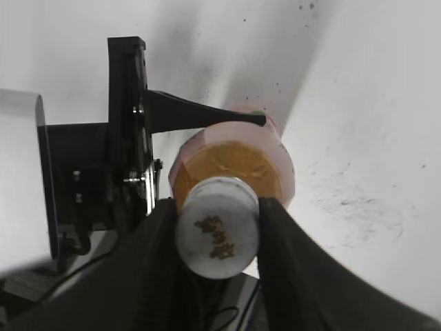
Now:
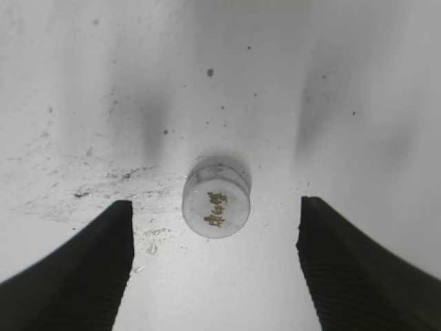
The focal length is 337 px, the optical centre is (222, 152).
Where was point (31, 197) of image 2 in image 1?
[322, 199]
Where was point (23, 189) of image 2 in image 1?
[320, 194]
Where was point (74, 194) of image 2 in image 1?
[342, 203]
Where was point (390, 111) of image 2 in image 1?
out of view
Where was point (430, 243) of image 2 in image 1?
out of view
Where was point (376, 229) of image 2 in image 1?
out of view
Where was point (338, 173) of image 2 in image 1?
out of view
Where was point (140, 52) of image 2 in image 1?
[400, 153]
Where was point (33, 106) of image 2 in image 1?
[344, 162]
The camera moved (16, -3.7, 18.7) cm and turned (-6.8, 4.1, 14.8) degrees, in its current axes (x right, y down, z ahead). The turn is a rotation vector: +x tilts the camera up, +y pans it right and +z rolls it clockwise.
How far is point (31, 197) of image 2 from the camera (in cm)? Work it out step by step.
In image 1: (322, 199)
Lens distortion: small
Without the rotation = (322, 199) rotated by (6.8, -4.1, -14.8) degrees = (299, 135)
Disparity in x = 299 - 31 = 268 px
Pixels from centre = 299 - 222 = 77 px
Depth = (focal length * move right - pixels from centre * move ahead) / disparity = (337 * 16 - 77 * 18.7) / 268 = (5392 - 1439.9) / 268 = 3952.1 / 268 = 14.7 cm
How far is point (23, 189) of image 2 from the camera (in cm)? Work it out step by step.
In image 1: (320, 194)
Lens distortion: small
Without the rotation = (320, 194) rotated by (6.8, -4.1, -14.8) degrees = (296, 131)
Disparity in x = 296 - 23 = 273 px
Pixels from centre = 296 - 222 = 74 px
Depth = (focal length * move right - pixels from centre * move ahead) / disparity = (337 * 16 - 74 * 18.7) / 273 = (5392 - 1383.8) / 273 = 4008.2 / 273 = 14.7 cm
